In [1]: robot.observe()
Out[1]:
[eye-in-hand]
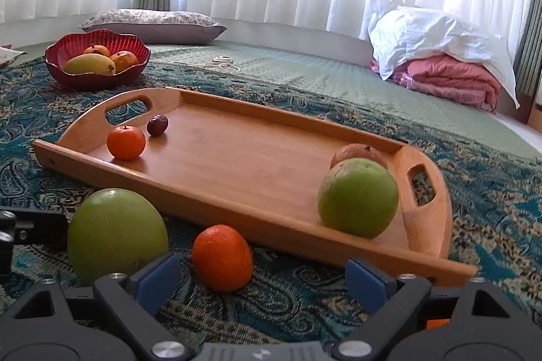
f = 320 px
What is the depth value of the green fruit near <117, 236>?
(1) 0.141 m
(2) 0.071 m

(1) 0.141 m

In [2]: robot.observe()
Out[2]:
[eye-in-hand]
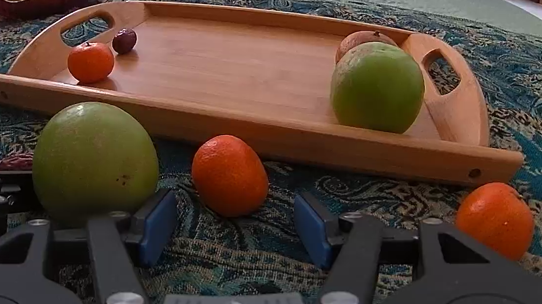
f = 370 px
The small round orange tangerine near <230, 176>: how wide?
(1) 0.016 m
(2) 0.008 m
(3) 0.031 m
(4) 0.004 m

(3) 0.031 m

